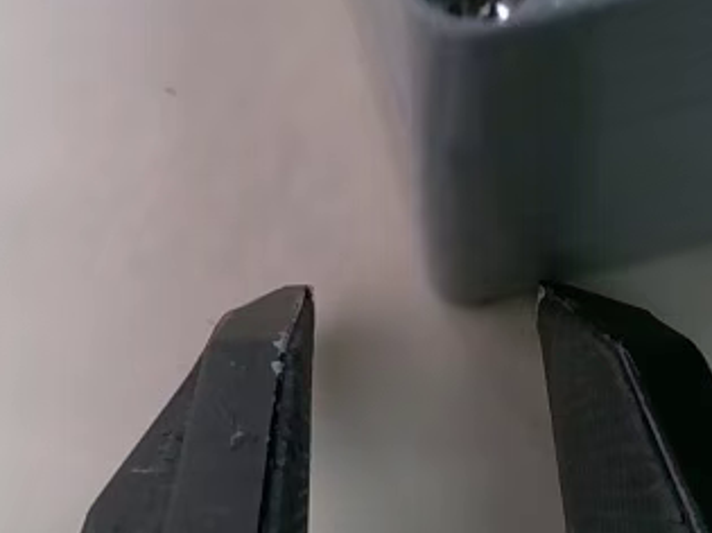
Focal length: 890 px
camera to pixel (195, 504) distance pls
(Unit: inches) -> 2.5in
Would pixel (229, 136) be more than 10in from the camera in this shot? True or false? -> False
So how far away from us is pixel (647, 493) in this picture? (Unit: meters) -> 0.067m
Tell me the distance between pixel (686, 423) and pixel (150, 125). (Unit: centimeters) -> 7.4cm
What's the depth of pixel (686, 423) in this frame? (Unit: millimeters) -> 69mm
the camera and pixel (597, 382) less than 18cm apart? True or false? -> True
